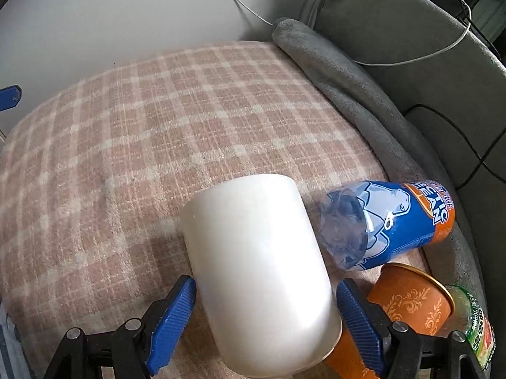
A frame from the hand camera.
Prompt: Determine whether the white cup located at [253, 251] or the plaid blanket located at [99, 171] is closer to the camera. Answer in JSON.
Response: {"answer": "white cup"}

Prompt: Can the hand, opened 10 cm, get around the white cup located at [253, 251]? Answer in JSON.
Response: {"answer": true}

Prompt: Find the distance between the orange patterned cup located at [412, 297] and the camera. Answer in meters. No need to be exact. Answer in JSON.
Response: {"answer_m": 0.11}

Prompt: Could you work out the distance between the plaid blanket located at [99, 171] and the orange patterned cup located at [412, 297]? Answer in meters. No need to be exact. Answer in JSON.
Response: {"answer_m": 0.26}

